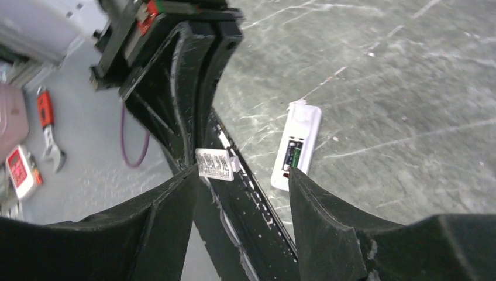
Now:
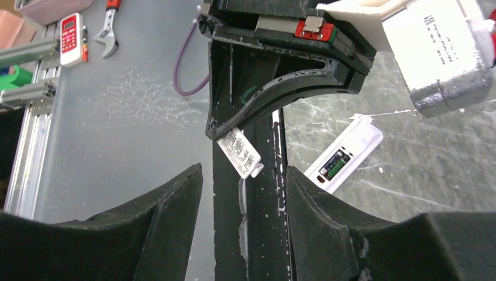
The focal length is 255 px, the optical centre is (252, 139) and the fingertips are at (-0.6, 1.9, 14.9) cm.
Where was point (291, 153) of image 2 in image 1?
[253, 166]
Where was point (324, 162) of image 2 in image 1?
[283, 159]
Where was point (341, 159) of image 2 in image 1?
[296, 148]
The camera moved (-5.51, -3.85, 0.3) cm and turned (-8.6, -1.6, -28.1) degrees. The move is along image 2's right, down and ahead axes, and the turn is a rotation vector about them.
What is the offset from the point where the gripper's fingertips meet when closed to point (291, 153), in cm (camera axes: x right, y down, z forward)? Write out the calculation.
Same point in image 1: (253, 166)
Lens distortion: small
Corrected for the turn = (253, 166) rotated by (8.6, 1.6, 28.1) degrees = (256, 128)
Parallax in x = 256 - 291 = -35 px
Pixels from centre = 256 - 252 = 4 px
Depth = (focal length * move right - pixels from centre * move ahead) / parallax = (255 * (-5.51) - 4 * 0.3) / (-35) = (-1405.05 - 1.2) / (-35) = -1406.25 / (-35) = 40.2 cm
Right of the camera = (x - centre x) * depth / focal length = (291 - 252) * 40.2 / 255 = 6.1 cm
Down from the camera = (y - centre y) * depth / focal length = (153 - 139) * 40.2 / 255 = 2.2 cm
Offset = (right, down, depth) - fingertips = (6.1, 2.2, 40.2) - (-0.6, 1.9, 14.9) = (6.7, 0.3, 25.3) cm
Would the fingertips close on that exact spot? no
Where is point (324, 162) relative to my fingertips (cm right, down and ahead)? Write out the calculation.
Same point in image 1: (283, 159)
Lens distortion: small
Corrected for the turn = (283, 159) rotated by (8.6, 1.6, 28.1) degrees = (286, 136)
Parallax in x = 286 - 324 = -38 px
Pixels from centre = 286 - 252 = 34 px
Depth = (focal length * move right - pixels from centre * move ahead) / parallax = (255 * (-5.51) - 34 * 0.3) / (-38) = (-1405.05 - 10.2) / (-38) = -1415.25 / (-38) = 37.2 cm
Right of the camera = (x - centre x) * depth / focal length = (324 - 252) * 37.2 / 255 = 10.5 cm
Down from the camera = (y - centre y) * depth / focal length = (162 - 139) * 37.2 / 255 = 3.4 cm
Offset = (right, down, depth) - fingertips = (10.5, 3.4, 37.2) - (-0.6, 1.9, 14.9) = (11.1, 1.5, 22.3) cm
Would the fingertips close on that exact spot? no
